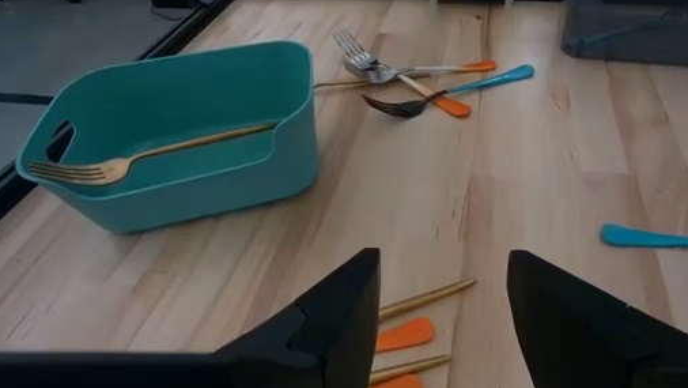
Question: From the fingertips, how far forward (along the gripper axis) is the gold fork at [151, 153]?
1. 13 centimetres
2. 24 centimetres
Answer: 2.

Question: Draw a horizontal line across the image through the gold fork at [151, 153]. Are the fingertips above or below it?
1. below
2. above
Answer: 1.

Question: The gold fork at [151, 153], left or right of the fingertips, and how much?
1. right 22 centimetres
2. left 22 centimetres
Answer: 2.

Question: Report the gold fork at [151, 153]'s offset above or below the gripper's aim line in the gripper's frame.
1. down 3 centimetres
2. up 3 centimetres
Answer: 1.

